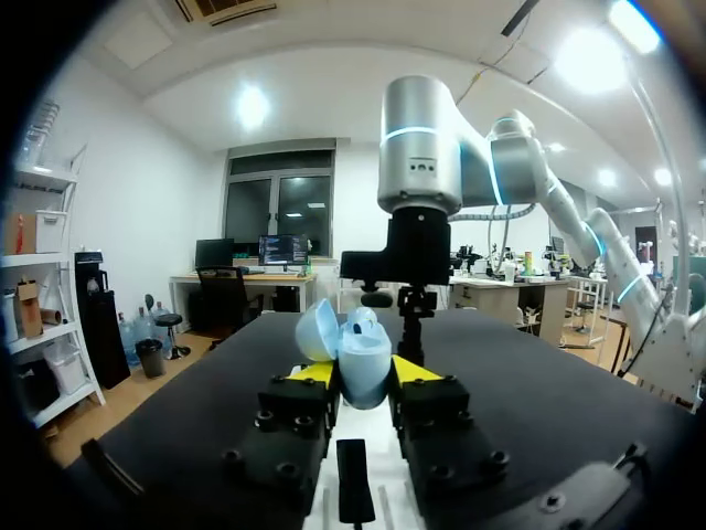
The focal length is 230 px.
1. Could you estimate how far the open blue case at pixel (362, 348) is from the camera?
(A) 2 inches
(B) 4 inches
(B) 4 inches
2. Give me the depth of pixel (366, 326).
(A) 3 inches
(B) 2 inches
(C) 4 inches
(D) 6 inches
(C) 4 inches
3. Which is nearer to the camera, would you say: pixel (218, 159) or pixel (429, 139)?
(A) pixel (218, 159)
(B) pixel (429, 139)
(B) pixel (429, 139)
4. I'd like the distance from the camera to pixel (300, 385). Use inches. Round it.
3 inches
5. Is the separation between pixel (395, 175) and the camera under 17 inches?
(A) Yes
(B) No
(A) Yes
